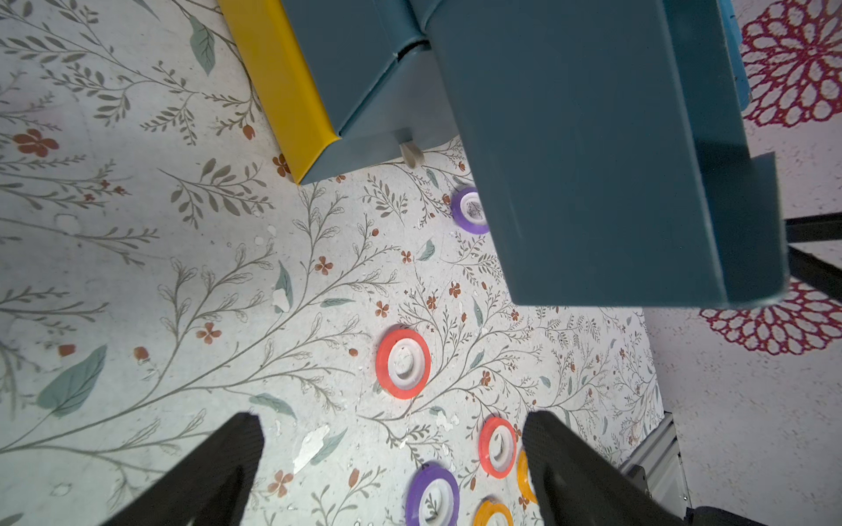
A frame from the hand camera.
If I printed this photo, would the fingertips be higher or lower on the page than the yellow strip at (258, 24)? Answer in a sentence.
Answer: In the photo, the fingertips appear lower than the yellow strip at (258, 24).
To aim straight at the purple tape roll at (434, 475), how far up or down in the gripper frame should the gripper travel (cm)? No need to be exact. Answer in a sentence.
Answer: Nudge it 19 centimeters down.
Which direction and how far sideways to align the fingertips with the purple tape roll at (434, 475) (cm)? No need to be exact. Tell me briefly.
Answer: Roughly 3 centimeters right for the purple tape roll at (434, 475).
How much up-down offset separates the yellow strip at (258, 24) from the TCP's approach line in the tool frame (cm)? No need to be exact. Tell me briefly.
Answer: 13 centimeters up in the tool frame.
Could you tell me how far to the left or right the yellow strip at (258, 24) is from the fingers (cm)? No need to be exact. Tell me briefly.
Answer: Roughly 9 centimeters left for the yellow strip at (258, 24).
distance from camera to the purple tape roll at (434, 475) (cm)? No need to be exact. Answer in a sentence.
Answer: The depth is 26 centimeters.
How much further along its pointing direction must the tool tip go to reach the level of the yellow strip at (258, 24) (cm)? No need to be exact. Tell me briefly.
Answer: 16 centimeters ahead.
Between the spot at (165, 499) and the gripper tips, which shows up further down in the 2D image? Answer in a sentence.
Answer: In the 2D image, the spot at (165, 499) appears further down.
